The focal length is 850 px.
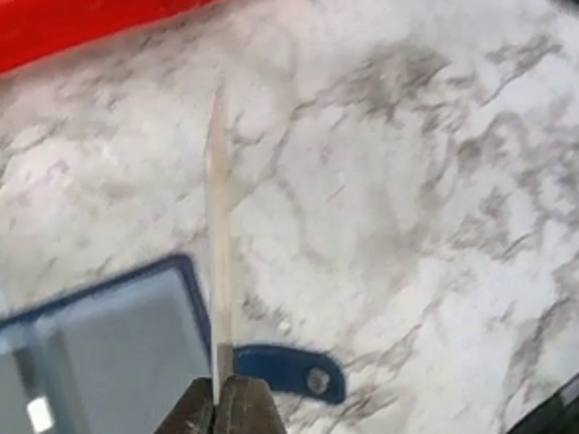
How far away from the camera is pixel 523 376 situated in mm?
492

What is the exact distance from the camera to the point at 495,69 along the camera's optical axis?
509mm

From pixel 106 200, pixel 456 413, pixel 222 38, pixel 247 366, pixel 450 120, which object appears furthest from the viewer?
pixel 450 120

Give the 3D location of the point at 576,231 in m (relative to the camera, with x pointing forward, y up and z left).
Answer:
(0.564, -0.011, -0.188)

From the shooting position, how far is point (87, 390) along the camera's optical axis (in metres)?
0.268

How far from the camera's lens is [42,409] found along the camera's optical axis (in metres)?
0.255

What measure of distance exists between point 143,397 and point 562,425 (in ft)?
1.030

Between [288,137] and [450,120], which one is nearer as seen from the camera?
[288,137]

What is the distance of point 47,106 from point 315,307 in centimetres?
14.6

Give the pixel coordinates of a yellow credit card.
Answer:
(218, 231)

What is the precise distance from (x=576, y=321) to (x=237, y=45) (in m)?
0.316

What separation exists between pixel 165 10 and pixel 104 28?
0.089ft

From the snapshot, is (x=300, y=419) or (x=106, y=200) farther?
(x=300, y=419)

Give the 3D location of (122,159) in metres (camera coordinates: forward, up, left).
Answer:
(0.304, 0.020, 0.060)

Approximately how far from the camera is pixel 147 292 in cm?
29.4

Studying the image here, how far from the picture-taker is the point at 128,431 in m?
0.276

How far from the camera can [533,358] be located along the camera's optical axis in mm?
502

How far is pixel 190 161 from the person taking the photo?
32.8cm
